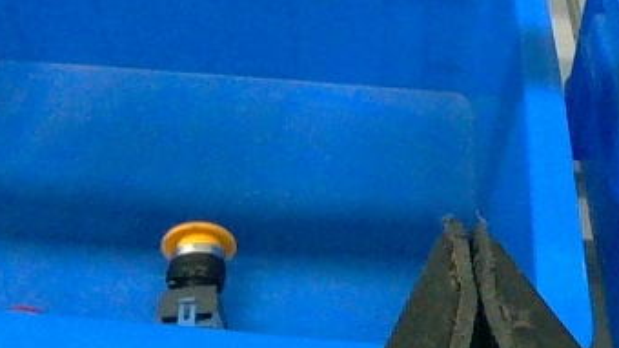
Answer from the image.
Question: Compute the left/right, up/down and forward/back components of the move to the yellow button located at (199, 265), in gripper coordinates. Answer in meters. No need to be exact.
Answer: Left 0.12 m; down 0.20 m; forward 0.20 m

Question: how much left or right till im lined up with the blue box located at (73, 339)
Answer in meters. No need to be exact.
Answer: Left 0.10 m

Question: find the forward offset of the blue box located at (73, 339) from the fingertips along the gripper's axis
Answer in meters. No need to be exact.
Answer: 0.05 m

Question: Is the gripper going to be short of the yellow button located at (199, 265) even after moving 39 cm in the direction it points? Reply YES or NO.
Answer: NO

